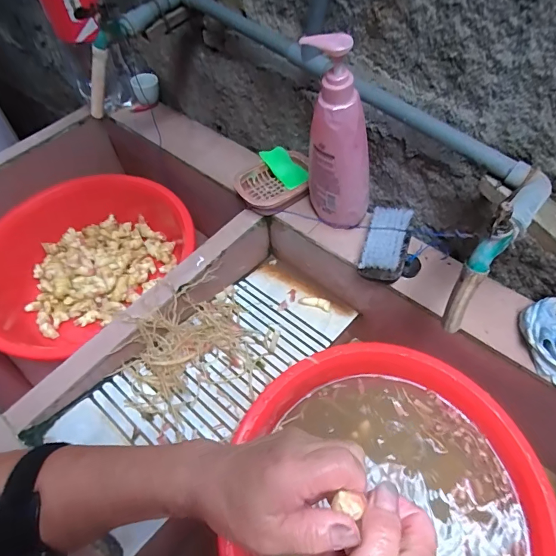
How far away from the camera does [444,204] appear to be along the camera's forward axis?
54.8 centimetres

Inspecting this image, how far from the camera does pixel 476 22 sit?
1.296ft

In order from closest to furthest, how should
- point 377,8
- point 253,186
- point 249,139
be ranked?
point 377,8 → point 253,186 → point 249,139

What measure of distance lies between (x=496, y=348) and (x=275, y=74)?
1.679 feet

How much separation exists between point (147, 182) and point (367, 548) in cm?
78.9

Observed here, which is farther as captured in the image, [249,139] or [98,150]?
[98,150]

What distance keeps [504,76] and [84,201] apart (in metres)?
0.81

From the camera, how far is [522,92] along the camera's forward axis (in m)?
0.40

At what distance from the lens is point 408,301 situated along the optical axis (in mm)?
563

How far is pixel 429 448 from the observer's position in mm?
530

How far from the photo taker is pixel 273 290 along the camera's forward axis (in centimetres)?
68.4

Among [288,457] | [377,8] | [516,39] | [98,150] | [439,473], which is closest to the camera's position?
[288,457]

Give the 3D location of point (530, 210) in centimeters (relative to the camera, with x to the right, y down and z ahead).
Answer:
(24.1, -6.4, 37.4)

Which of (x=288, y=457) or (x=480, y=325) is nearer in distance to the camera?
(x=288, y=457)

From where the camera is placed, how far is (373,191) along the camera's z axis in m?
0.63

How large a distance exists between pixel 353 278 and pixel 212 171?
0.33m

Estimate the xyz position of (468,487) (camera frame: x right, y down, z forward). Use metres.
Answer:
(0.247, 0.270, 0.506)

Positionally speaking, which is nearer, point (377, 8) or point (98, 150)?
point (377, 8)

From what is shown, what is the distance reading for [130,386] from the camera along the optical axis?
0.54 metres

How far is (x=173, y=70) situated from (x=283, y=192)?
397 millimetres

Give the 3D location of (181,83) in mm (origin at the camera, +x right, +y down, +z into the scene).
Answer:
(-202, -406, 816)

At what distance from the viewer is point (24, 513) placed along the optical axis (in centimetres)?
26.5

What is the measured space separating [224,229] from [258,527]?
0.47m
